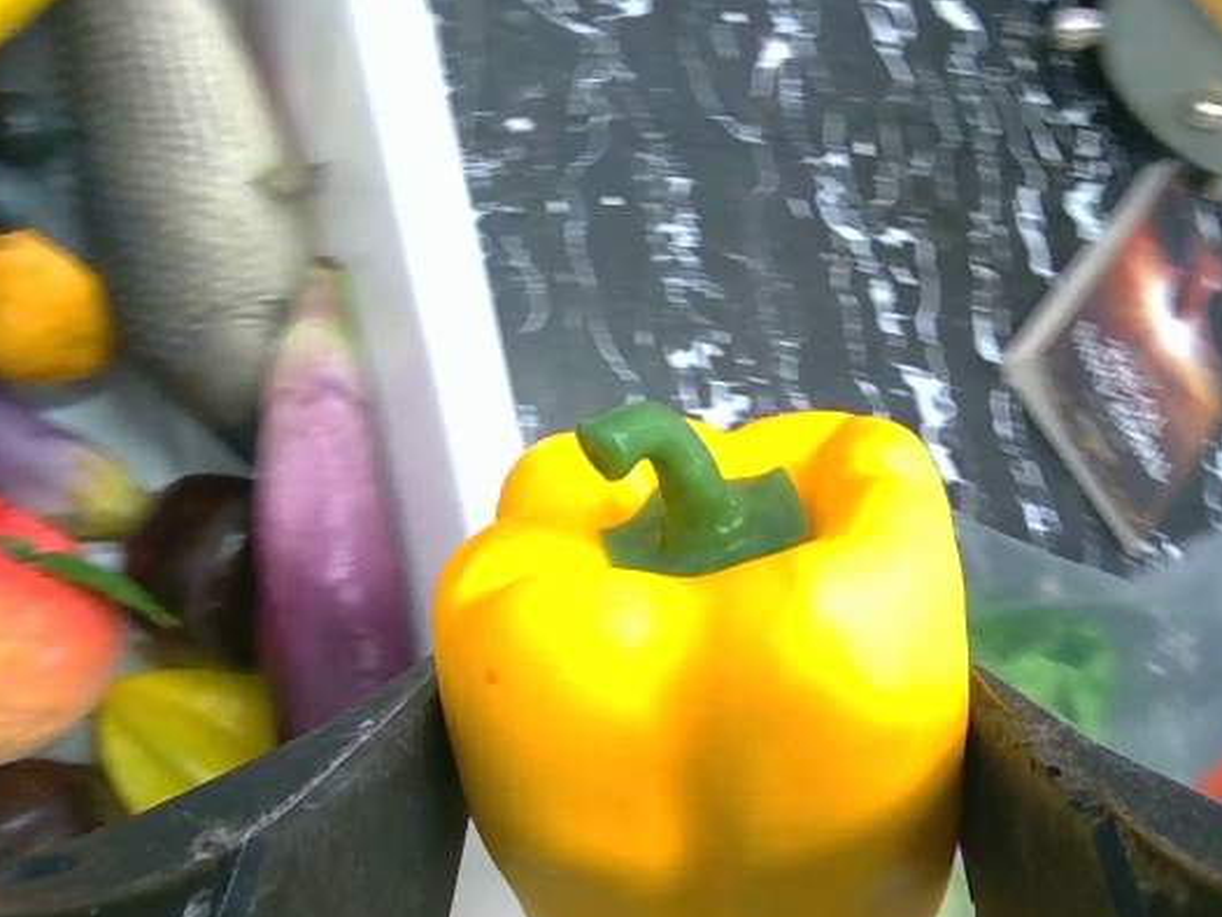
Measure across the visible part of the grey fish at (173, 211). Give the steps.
True size: about 5.5 cm
Endpoints: (86, 223), (298, 194)
Apparent size = sqrt((298 - 86)^2 + (223 - 194)^2) = 214 px
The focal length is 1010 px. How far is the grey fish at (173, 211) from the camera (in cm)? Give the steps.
Distance = focal length * true size / apparent size = 1010 * 5.5 / 214 = 26.0 cm
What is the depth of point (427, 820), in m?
0.111
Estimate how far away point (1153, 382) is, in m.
0.607
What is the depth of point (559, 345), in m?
0.415
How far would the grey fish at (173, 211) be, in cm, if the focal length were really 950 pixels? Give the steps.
Distance = focal length * true size / apparent size = 950 * 5.5 / 214 = 24.4 cm
